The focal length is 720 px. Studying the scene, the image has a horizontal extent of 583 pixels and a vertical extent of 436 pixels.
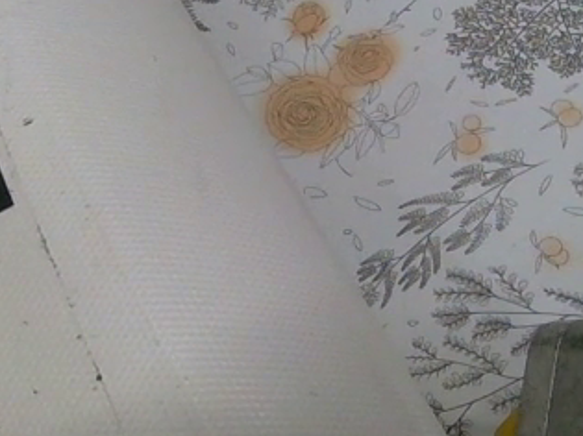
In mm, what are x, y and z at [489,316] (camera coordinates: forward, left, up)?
(313, -83, -42)

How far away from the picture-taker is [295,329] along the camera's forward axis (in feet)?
0.42

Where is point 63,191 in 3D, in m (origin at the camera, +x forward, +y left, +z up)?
(0.128, 0.042, 0.005)

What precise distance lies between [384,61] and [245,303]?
26.3 centimetres

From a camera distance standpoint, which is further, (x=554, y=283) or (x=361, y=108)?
(x=361, y=108)

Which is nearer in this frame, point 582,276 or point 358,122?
point 582,276

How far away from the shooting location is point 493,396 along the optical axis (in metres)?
0.30

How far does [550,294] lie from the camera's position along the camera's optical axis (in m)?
0.32

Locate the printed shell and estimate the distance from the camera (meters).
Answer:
[167, 407], 0.114 meters

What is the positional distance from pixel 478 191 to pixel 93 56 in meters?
0.23

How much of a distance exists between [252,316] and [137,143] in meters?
0.04

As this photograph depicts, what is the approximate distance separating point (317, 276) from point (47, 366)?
53 mm

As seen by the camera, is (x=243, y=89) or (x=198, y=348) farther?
(x=243, y=89)

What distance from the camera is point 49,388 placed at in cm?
11.6

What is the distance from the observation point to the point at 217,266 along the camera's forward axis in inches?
5.06

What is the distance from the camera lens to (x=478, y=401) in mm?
299

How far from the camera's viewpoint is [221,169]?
142mm

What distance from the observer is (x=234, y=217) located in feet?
0.45
